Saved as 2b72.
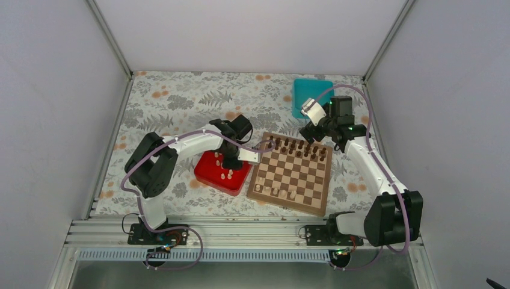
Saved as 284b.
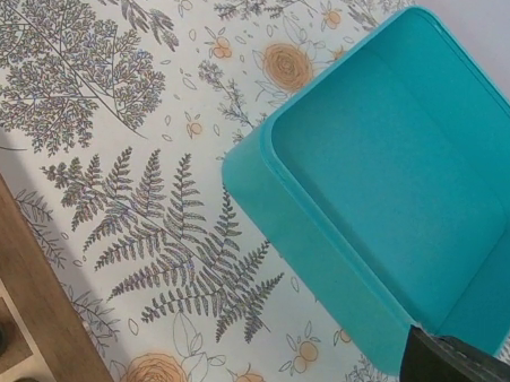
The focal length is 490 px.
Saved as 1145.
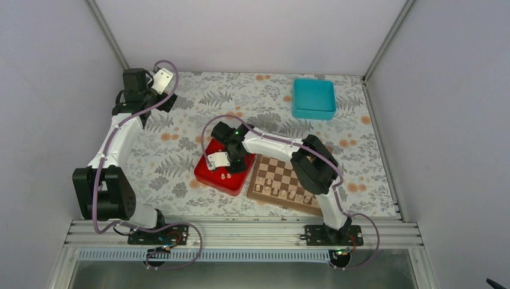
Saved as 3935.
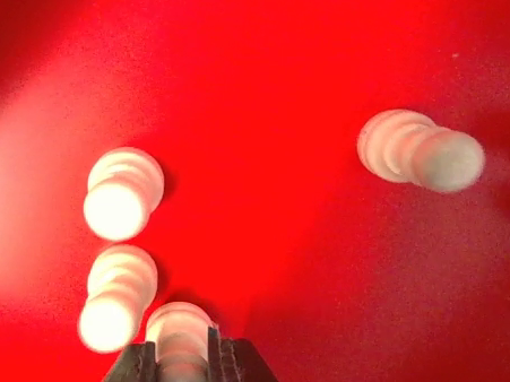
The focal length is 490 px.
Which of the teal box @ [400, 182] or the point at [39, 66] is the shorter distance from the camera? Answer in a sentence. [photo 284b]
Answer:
For the teal box @ [400, 182] versus the point at [39, 66], closer to the camera is the point at [39, 66].
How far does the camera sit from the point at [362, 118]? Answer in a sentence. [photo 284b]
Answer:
The distance from the camera to the point at [362, 118] is 37.5 centimeters.
